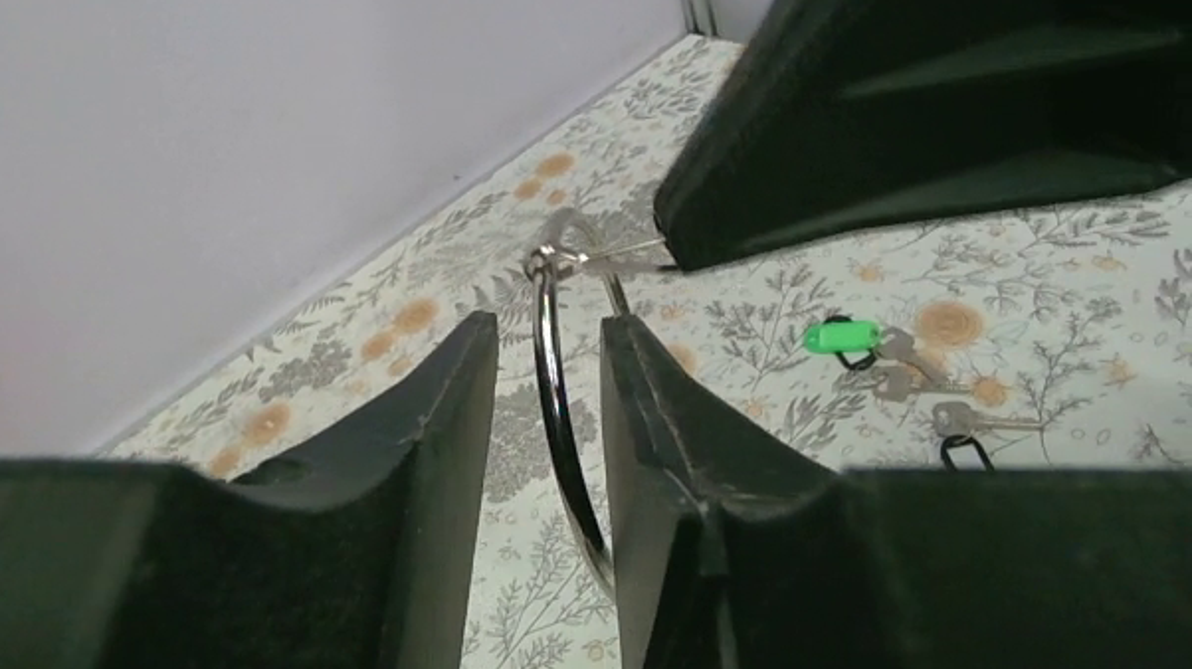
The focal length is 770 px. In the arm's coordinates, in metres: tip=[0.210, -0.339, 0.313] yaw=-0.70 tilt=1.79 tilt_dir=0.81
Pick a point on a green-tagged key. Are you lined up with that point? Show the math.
Green-tagged key: pixel (832, 335)
Where the gripper would land if lowered straight down: below the picture
Error right in the picture ≈ 0.108 m
Error up in the picture ≈ 0.253 m
Picture right, in the arm's axes = (cos(yaw), sin(yaw)) = (cos(-0.70), sin(-0.70)) = (0.765, -0.644)
Picture up, in the arm's axes = (-sin(yaw), cos(yaw)) = (0.644, 0.765)
Move = error right × picture right + error up × picture up = 0.108 × (0.765, -0.644) + 0.253 × (0.644, 0.765) = (0.246, 0.124) m
New position = tip + move = (0.210, -0.339) + (0.246, 0.124) = (0.456, -0.215) m
Distance to move = √(0.246² + 0.124²) = 0.275 m
Lined up (within 0.02 m)? 0.275 ≥ 0.02, so no
